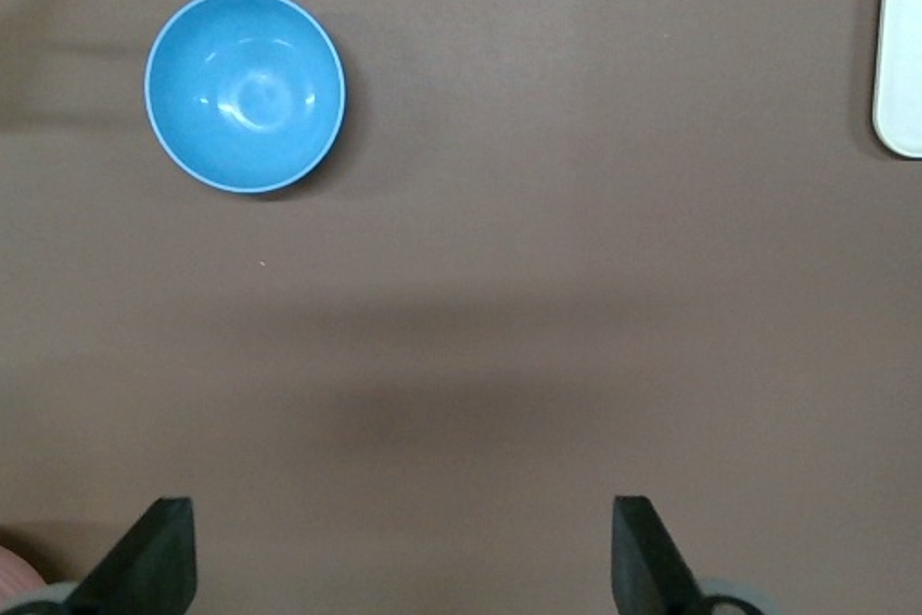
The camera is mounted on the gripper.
the blue bowl near 244,79 left-right relation to gripper:
left
fingertip advance needed to reach the blue bowl near 244,79:
359 mm
required vertical TCP shift to the blue bowl near 244,79, wrist frame:
up by 150 mm
